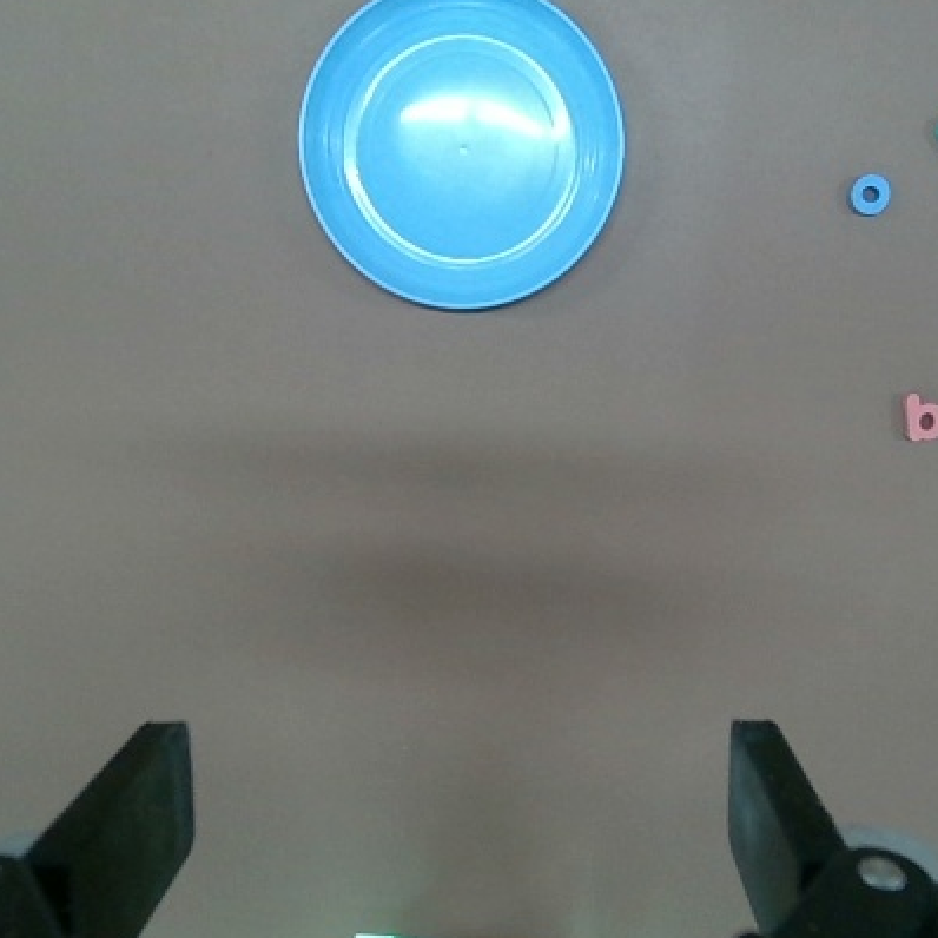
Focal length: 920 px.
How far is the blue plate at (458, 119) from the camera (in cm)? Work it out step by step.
Physical size ≈ 19.6 cm
Edges: (300, 141), (623, 141)
Size in the image = 623 - 300 = 323 px
Depth = focal length * physical size / size in the image = 920 * 19.6 / 323 = 55.8 cm
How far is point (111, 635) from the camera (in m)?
0.632
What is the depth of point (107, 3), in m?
0.560
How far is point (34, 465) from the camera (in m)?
0.611
